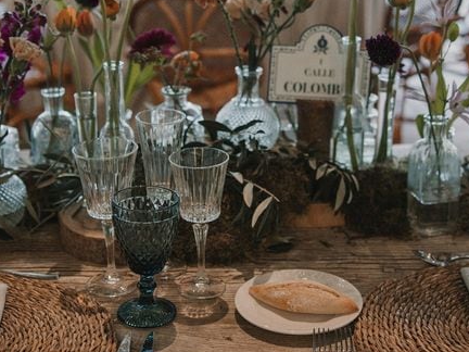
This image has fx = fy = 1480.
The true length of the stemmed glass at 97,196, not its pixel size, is 0.19 m.
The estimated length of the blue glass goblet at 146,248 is 0.16 m.
